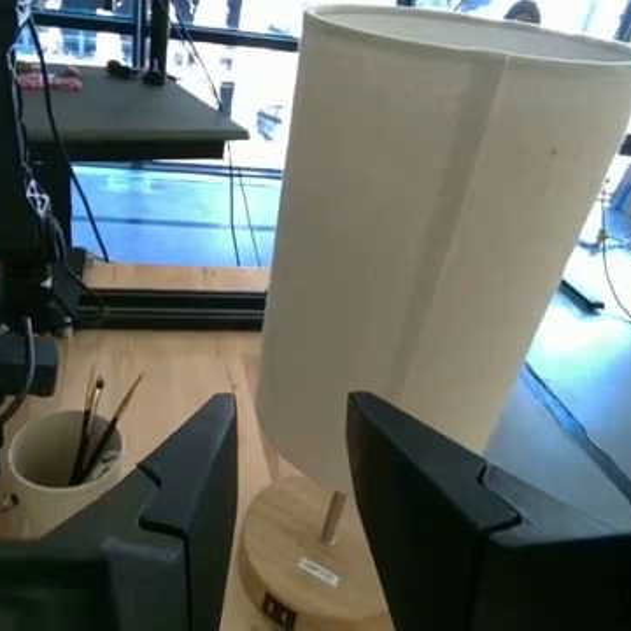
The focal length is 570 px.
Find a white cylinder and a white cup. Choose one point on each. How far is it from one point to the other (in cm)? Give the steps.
White cylinder: at (460, 116), depth ≈ 21.1 cm
White cup: at (44, 444), depth ≈ 43.9 cm
Offset across the image ≈ 29.4 cm
Depth offset = 43.9 - 21.1 = 22.8 cm
Straight-line distance = sqrt(offset across the image^2 + depth offset^2) = sqrt(29.4^2 + 22.8^2) = 37.2 cm
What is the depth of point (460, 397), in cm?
28.9
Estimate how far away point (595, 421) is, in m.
2.075
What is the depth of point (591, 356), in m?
2.454
